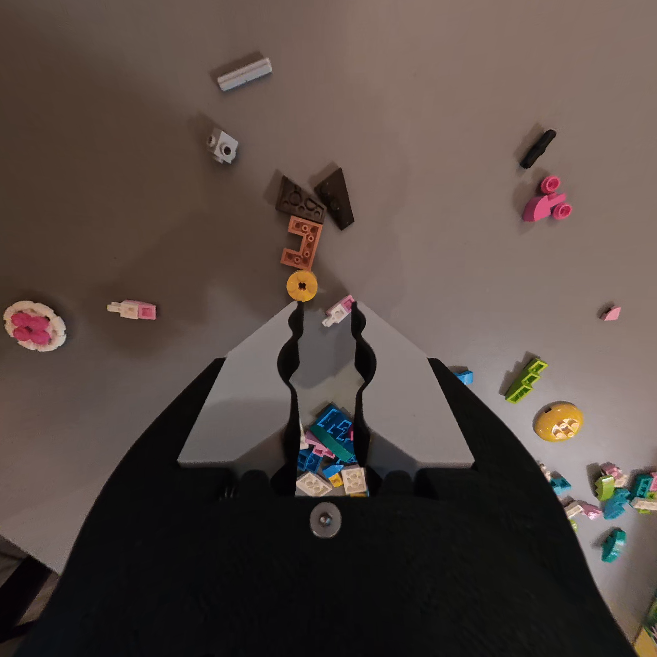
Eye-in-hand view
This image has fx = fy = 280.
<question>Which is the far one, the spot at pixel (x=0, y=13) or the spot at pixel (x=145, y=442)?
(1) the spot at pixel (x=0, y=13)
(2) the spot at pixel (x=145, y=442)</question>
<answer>1</answer>
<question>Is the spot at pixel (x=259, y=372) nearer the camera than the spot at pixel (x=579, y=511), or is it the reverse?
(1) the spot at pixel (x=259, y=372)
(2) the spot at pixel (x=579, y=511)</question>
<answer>1</answer>
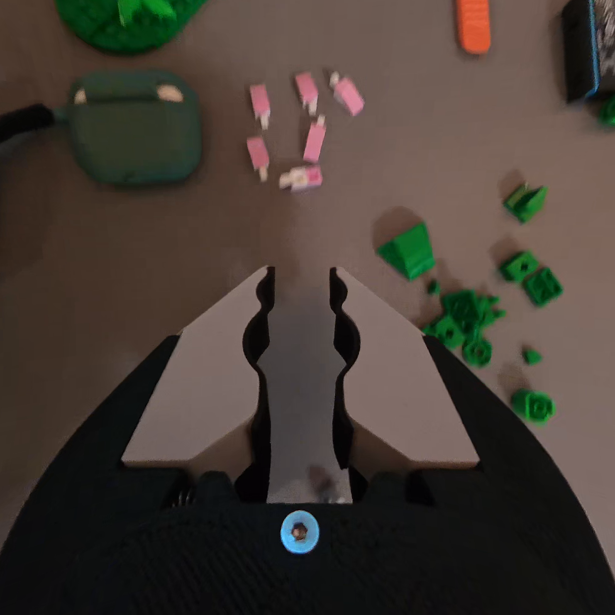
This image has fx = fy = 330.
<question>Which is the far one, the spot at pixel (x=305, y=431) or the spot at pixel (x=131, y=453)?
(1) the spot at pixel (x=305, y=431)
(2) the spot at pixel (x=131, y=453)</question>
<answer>1</answer>
